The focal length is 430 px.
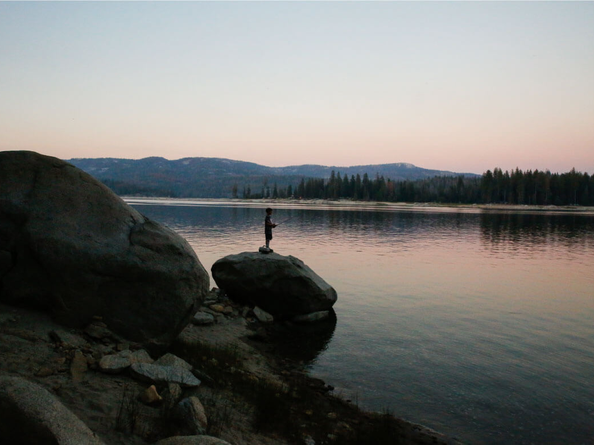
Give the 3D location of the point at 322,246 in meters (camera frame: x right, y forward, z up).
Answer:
(2.34, 39.60, -2.23)

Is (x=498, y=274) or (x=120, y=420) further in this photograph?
(x=498, y=274)

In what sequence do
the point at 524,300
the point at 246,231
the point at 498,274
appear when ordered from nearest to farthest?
the point at 524,300, the point at 498,274, the point at 246,231

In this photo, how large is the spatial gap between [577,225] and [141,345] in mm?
79699

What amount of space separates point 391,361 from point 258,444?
21.4ft

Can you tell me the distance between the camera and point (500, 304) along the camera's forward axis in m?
20.0

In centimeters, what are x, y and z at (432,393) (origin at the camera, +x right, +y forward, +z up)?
(342, 1080, -432)

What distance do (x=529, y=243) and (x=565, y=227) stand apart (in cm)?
3006

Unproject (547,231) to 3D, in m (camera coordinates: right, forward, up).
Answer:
(35.62, 60.91, -1.24)

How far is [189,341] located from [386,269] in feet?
61.5

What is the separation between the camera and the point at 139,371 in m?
8.06

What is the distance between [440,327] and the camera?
53.1 ft

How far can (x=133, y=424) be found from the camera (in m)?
6.31

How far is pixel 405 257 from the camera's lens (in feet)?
112

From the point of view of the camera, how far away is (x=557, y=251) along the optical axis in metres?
39.0

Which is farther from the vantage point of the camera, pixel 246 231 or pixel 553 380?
pixel 246 231

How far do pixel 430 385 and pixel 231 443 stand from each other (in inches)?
249

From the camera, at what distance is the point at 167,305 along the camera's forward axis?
10.1m

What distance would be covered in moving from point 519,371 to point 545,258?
26497 mm

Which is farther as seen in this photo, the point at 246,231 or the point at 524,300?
the point at 246,231

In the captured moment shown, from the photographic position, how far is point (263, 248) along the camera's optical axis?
18262 mm

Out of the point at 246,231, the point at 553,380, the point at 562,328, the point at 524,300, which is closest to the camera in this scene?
the point at 553,380

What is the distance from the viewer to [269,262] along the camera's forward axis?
17559 mm
